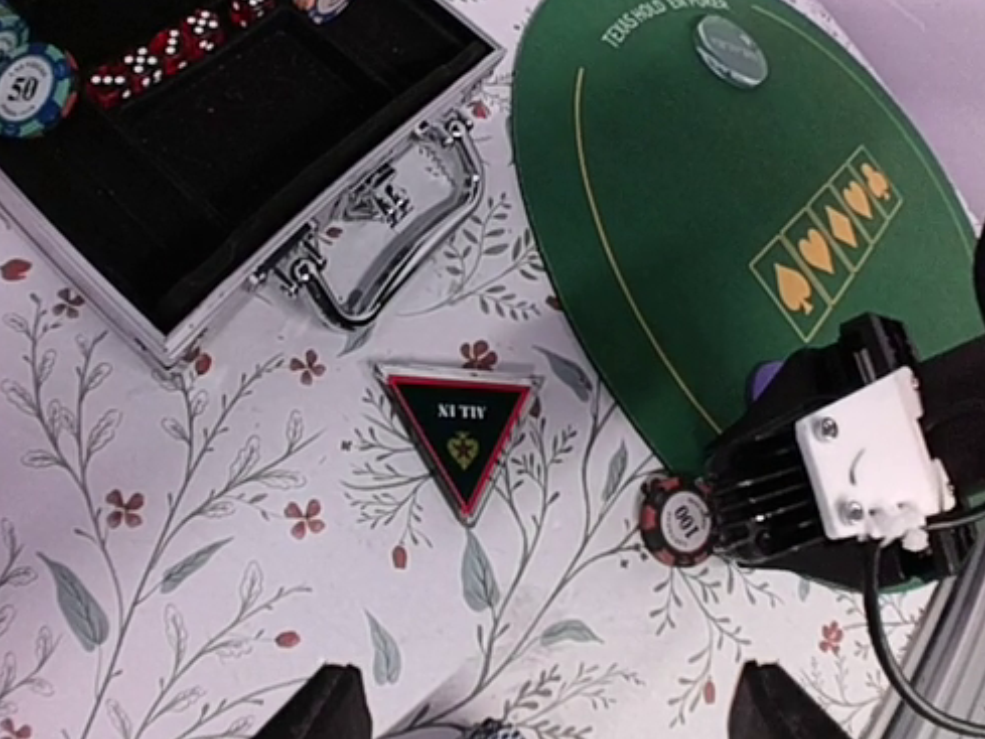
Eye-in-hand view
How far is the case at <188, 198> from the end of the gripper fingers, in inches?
8.1 in.
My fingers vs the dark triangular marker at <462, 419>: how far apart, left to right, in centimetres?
3.3 cm left.
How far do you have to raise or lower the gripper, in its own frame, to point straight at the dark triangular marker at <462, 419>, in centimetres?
4.6 cm down.
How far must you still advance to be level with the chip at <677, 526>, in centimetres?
15.9 cm.
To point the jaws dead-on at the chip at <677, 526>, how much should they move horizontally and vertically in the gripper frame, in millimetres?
54 mm right / 100 mm down.
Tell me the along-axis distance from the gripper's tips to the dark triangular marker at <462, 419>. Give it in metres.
0.158 m.
